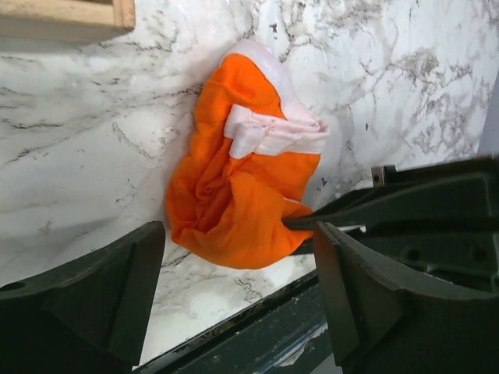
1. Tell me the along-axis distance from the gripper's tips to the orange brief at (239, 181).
About 3.2cm along the axis.
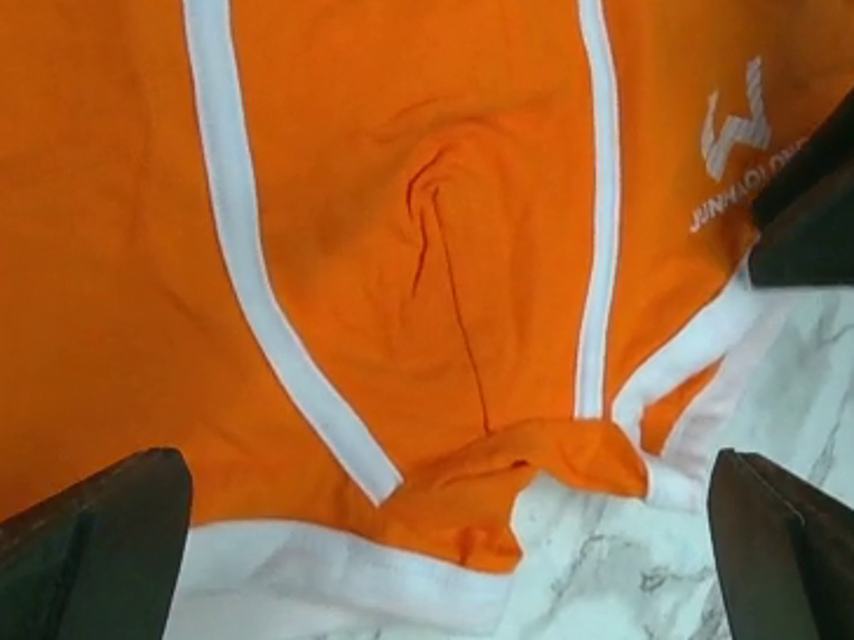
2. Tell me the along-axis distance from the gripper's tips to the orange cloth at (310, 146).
About 8.3cm along the axis.
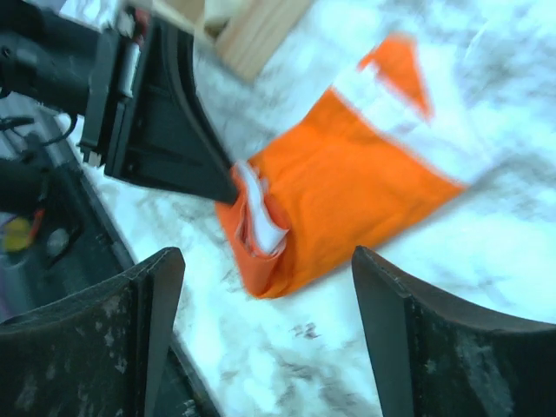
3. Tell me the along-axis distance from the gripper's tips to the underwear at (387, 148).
About 8.0cm along the axis.
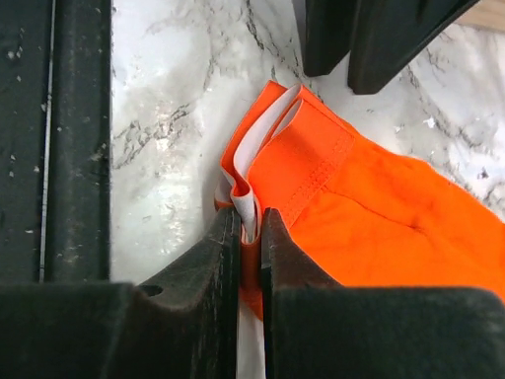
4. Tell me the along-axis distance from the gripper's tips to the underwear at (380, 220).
About 1.5cm along the axis.
